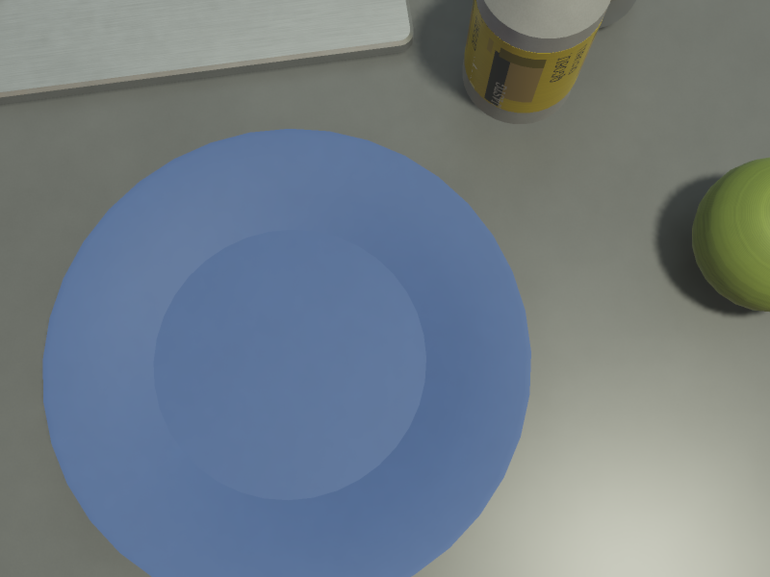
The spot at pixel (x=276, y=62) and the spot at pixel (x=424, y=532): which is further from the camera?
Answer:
It's the spot at pixel (x=276, y=62).
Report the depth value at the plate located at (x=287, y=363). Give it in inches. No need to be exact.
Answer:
The camera is 18 inches from the plate located at (x=287, y=363).
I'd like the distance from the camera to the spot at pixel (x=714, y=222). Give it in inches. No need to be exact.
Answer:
Roughly 17 inches from the viewpoint.
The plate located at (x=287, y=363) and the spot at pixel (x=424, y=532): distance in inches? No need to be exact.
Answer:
Around 4 inches, point to point.
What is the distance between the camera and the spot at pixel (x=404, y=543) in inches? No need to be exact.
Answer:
Around 17 inches.
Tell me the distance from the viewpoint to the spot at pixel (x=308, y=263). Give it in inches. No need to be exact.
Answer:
Close to 19 inches.
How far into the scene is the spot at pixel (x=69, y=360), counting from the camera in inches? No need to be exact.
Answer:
Estimated at 18 inches.
